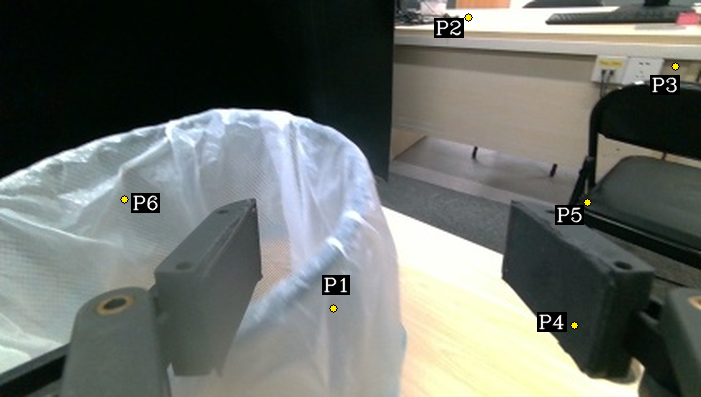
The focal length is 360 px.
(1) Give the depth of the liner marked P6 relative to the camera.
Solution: 10.9in
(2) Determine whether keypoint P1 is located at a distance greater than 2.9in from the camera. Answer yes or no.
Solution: Yes
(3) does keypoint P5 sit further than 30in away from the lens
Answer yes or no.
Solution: Yes
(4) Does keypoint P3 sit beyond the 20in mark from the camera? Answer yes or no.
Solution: Yes
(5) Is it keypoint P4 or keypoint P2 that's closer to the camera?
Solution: Keypoint P4
